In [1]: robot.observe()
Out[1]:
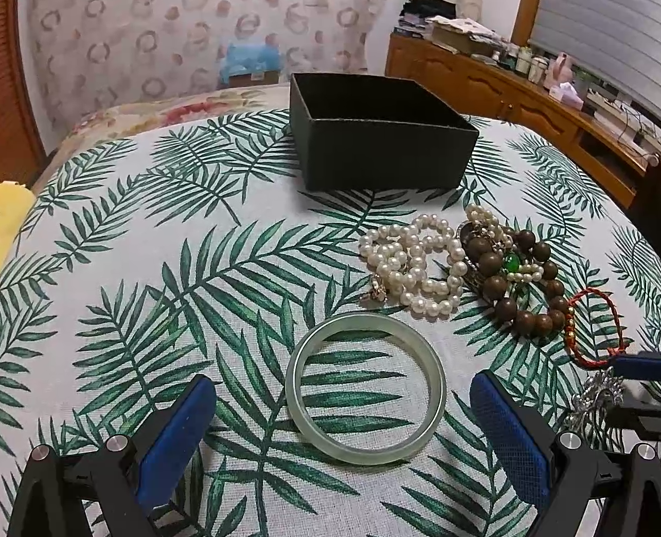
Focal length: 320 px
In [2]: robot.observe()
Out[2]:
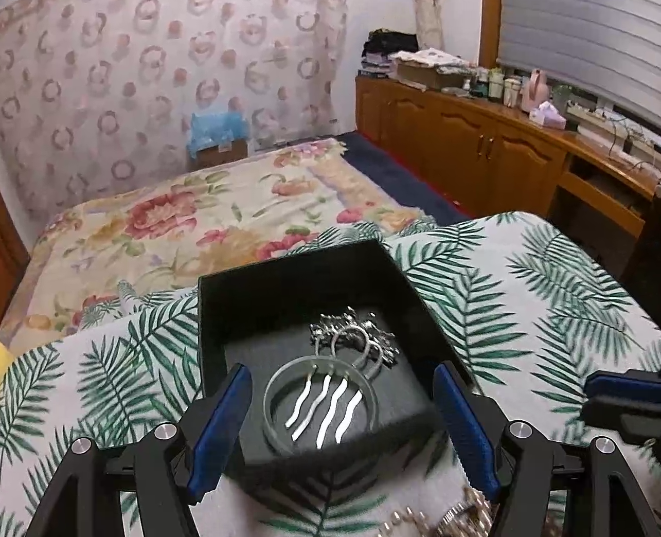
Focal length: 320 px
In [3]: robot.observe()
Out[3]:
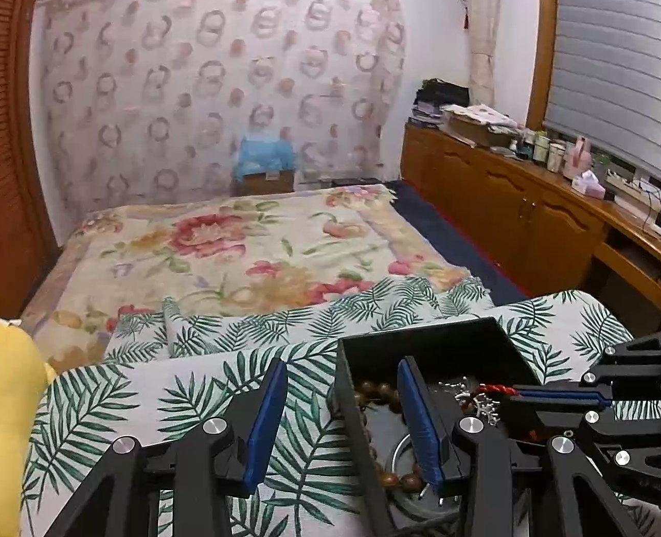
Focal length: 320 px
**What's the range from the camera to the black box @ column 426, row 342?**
around 21.6 centimeters

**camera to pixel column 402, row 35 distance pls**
around 164.0 centimeters

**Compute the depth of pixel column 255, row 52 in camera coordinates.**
around 149.8 centimeters

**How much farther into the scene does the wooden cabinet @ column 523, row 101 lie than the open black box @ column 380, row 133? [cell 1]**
around 91.8 centimeters

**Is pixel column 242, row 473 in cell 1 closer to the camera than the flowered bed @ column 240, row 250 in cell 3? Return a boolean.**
true

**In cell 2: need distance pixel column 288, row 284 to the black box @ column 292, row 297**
around 1.1 centimeters

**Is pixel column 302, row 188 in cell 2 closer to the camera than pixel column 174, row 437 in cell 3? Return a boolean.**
false

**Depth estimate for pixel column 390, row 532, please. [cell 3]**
around 10.8 centimeters

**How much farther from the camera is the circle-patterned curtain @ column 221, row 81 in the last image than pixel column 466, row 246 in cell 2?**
122.3 centimeters

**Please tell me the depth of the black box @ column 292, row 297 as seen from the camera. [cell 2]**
around 22.2 centimeters

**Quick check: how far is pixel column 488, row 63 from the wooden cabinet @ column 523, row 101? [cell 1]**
around 38.9 centimeters

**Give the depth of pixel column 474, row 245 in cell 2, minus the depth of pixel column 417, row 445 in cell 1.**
19.4 centimeters

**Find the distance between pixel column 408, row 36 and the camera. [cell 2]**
around 161.6 centimeters

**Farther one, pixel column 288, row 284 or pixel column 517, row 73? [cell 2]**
pixel column 517, row 73

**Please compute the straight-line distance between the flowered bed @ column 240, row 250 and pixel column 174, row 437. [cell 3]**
around 78.2 centimeters

